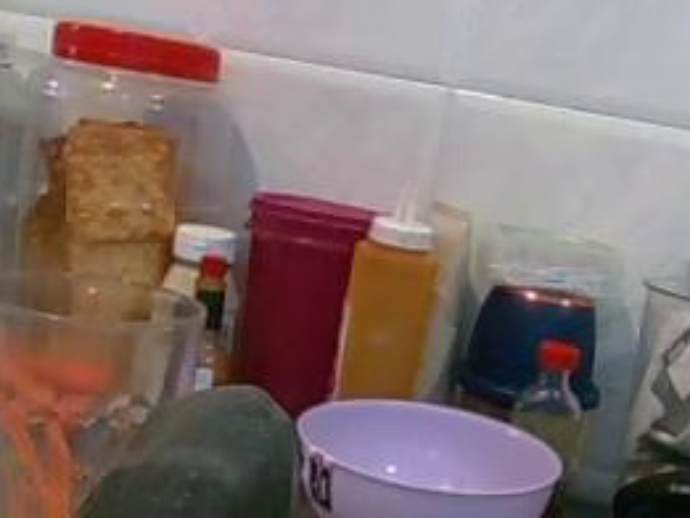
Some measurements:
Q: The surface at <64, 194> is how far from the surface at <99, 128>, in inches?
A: 1.8
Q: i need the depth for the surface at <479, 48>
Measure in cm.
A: 72.0
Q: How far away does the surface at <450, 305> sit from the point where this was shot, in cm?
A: 66.0
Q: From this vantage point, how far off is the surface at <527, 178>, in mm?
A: 713
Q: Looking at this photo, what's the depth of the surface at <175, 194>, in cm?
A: 70.3
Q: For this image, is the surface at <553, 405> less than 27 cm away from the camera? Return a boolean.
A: false
